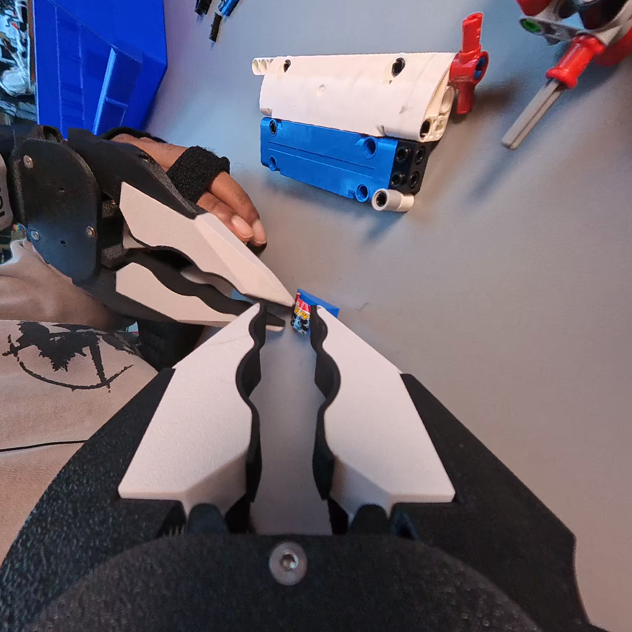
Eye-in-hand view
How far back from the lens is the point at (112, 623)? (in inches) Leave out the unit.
1.5
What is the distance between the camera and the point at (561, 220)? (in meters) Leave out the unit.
0.099
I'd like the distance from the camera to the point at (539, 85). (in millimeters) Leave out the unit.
105
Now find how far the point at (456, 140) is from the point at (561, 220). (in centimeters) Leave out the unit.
4.6
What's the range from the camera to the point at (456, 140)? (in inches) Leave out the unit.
4.8
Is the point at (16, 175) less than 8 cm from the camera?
no
